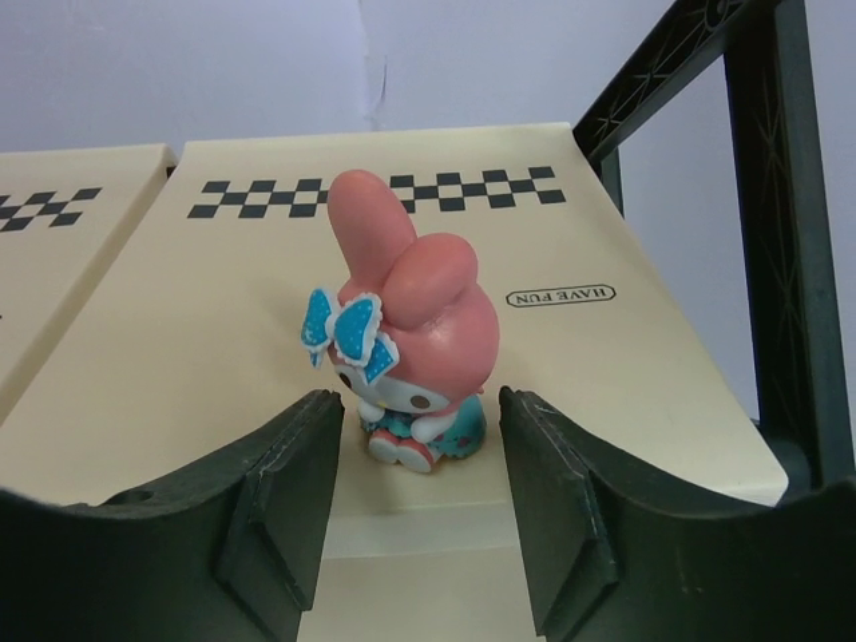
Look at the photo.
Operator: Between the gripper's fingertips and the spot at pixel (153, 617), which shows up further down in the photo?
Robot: In the photo, the spot at pixel (153, 617) appears further down.
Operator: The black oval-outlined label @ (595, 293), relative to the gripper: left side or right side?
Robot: Right!
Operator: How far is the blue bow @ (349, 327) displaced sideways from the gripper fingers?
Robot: Maybe 1.3cm left.
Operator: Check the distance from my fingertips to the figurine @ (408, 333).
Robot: roughly 3.8cm
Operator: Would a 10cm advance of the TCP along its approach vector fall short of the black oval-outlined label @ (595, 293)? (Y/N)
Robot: N
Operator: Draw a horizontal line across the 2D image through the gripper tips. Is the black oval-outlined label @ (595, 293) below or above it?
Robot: The black oval-outlined label @ (595, 293) appears above the gripper tips in the 2D image.
